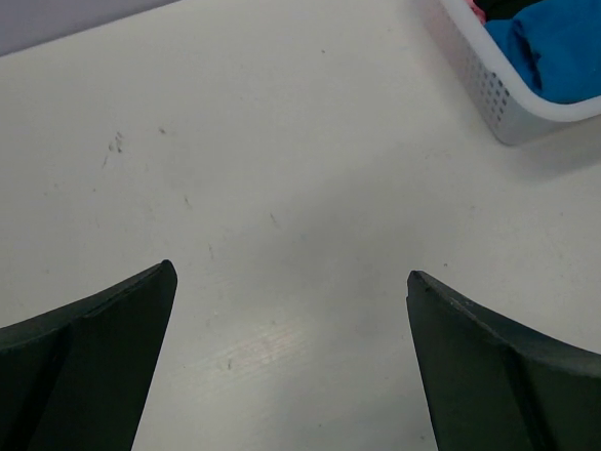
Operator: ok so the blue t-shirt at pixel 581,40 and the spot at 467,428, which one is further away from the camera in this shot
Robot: the blue t-shirt at pixel 581,40
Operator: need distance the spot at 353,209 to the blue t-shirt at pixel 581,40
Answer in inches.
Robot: 9 in
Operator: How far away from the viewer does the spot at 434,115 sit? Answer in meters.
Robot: 0.41 m
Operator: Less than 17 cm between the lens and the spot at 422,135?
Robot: no
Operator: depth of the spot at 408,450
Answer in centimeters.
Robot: 31 cm
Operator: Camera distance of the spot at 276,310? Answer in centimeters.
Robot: 35 cm
